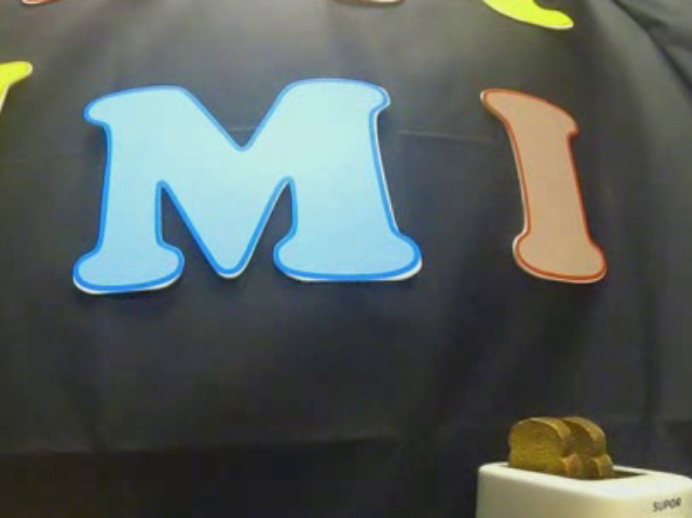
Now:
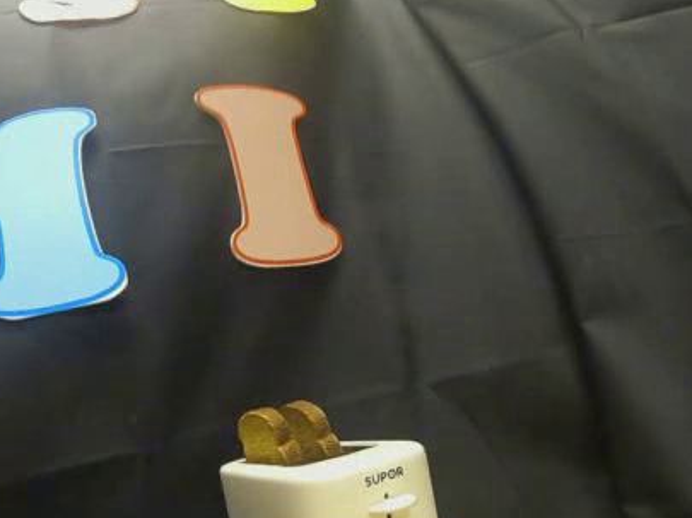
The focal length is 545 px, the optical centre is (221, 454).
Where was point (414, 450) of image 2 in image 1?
[687, 484]
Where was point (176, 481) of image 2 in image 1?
[423, 473]
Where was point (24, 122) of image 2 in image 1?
[315, 87]
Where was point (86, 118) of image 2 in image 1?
[379, 96]
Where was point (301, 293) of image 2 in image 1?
[567, 309]
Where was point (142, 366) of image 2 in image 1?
[421, 353]
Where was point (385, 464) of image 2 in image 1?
[667, 492]
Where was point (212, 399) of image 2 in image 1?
[475, 398]
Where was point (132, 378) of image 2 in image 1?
[409, 363]
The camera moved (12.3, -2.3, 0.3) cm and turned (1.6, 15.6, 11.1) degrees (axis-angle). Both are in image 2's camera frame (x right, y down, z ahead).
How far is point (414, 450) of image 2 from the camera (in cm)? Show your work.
Match in image 1: (687, 484)
Lens distortion: too large to triangulate
Estimated depth ≈ 39.5 cm
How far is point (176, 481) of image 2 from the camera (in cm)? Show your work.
Match in image 1: (423, 473)
Lens distortion: too large to triangulate
Estimated depth ≈ 61.7 cm
